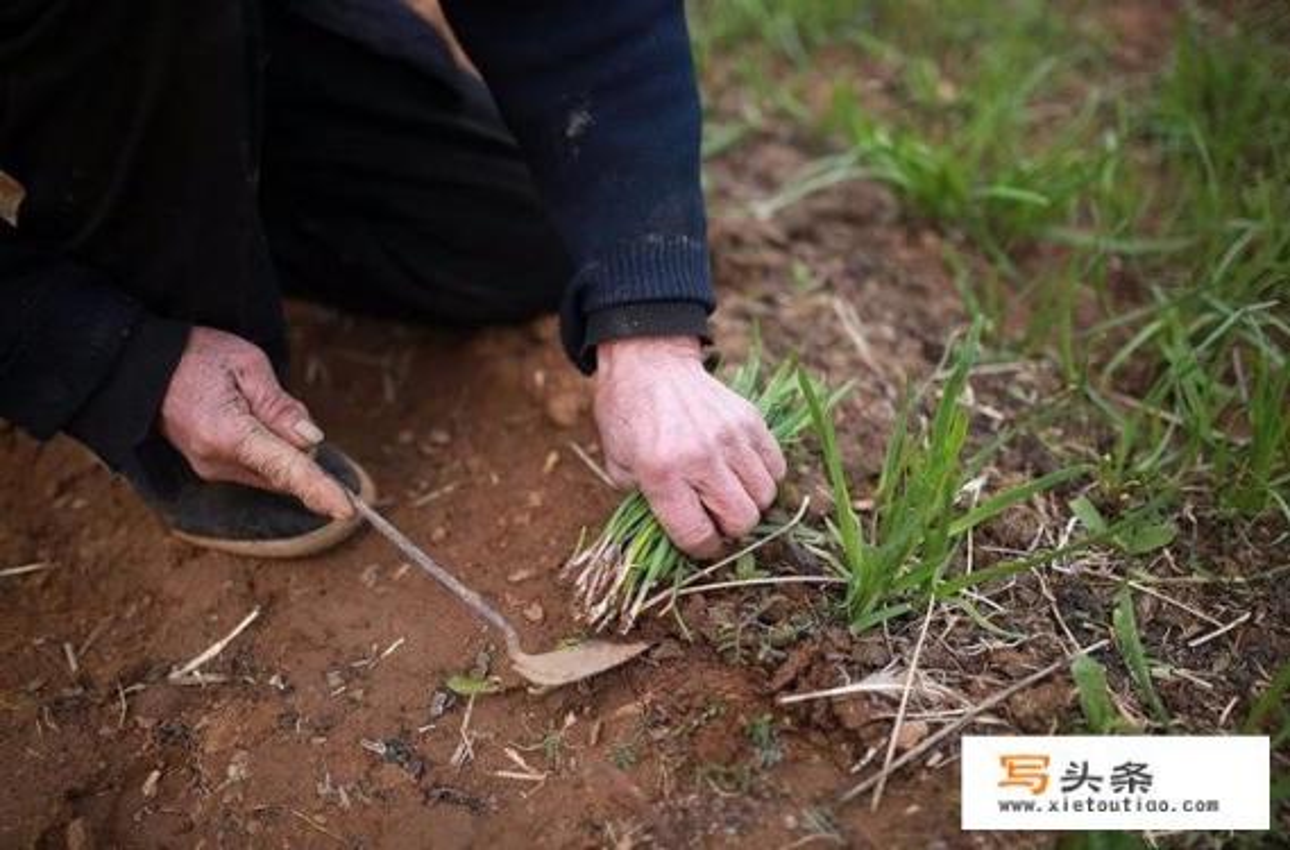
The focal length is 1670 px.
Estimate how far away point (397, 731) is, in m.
0.903
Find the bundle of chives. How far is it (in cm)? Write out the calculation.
Pixel: (645, 536)
Edges: (581, 615), (799, 370)
Apparent size = √((799 − 581)² + (615 − 370)²) = 328 px
Real size ≈ 18.2 cm
Distance from the camera = focal length × real size / apparent size = 1670 × 18.2 / 328 = 92.7 cm
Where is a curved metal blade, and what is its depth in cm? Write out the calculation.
Pixel: (574, 663)
Edges: (515, 672), (647, 647)
Apparent size = √((647 − 515)² + (672 − 647)²) = 134 px
Real size ≈ 7.2 cm
Distance from the camera = focal length × real size / apparent size = 1670 × 7.2 / 134 = 89.7 cm
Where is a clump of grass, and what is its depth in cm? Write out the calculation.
Pixel: (914, 504)
Edges: (858, 631), (978, 329)
Apparent size = √((978 − 858)² + (631 − 329)²) = 325 px
Real size ≈ 17.2 cm
Distance from the camera = focal length × real size / apparent size = 1670 × 17.2 / 325 = 88.4 cm
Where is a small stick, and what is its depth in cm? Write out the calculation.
Pixel: (966, 719)
Edges: (839, 799), (1107, 640)
Apparent size = √((1107 − 839)² + (799 − 640)²) = 312 px
Real size ≈ 15.9 cm
Distance from the camera = focal length × real size / apparent size = 1670 × 15.9 / 312 = 85.1 cm
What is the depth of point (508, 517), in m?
1.001
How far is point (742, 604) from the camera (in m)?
0.909
